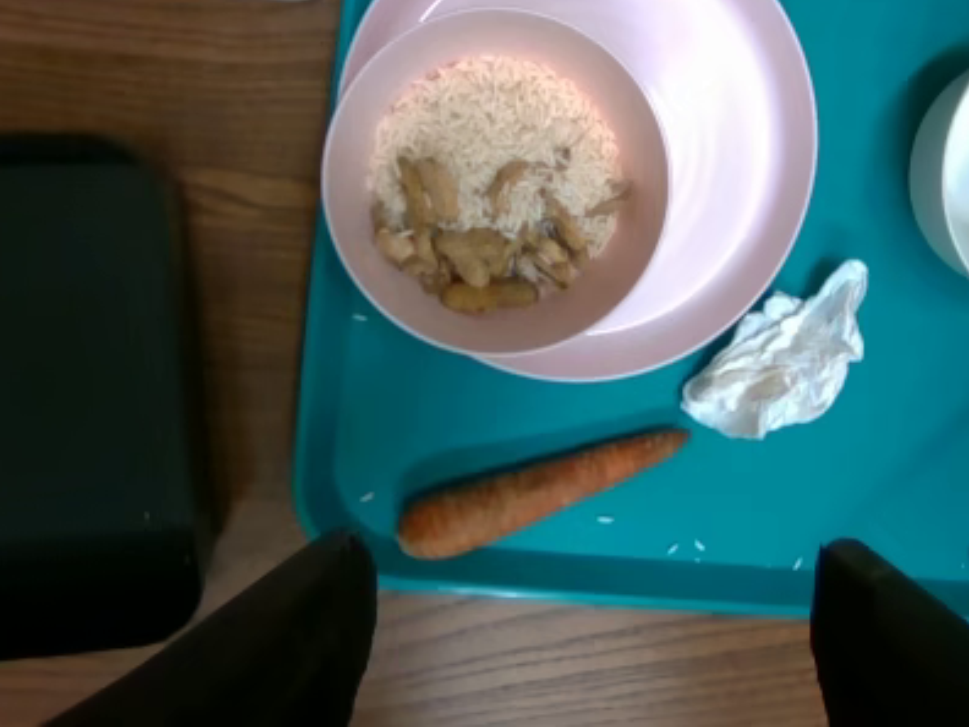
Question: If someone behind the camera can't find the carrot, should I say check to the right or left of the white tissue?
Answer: left

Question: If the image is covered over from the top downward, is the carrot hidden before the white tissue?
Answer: no

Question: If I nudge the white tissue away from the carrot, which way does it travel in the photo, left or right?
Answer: right

